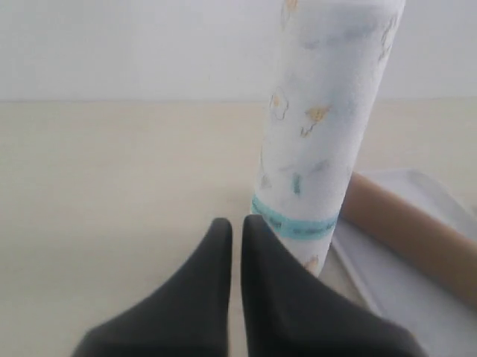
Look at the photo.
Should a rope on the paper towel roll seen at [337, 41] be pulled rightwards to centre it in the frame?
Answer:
no
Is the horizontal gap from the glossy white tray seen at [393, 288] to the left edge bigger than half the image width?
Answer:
yes
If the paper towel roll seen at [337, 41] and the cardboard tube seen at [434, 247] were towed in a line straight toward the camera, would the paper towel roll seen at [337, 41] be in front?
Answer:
yes
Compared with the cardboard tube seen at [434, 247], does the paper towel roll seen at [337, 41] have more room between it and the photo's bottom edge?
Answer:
yes
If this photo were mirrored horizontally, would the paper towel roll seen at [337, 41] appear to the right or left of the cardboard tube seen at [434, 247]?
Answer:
right
